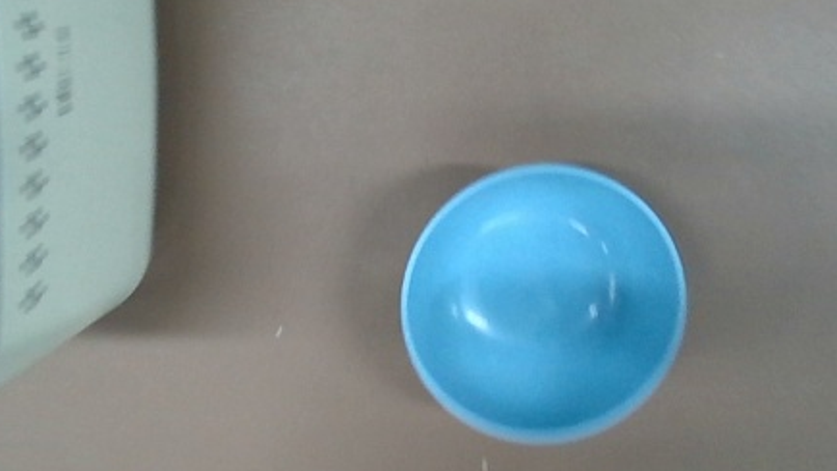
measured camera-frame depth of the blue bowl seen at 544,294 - 39.1 cm
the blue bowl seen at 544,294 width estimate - 13.7 cm
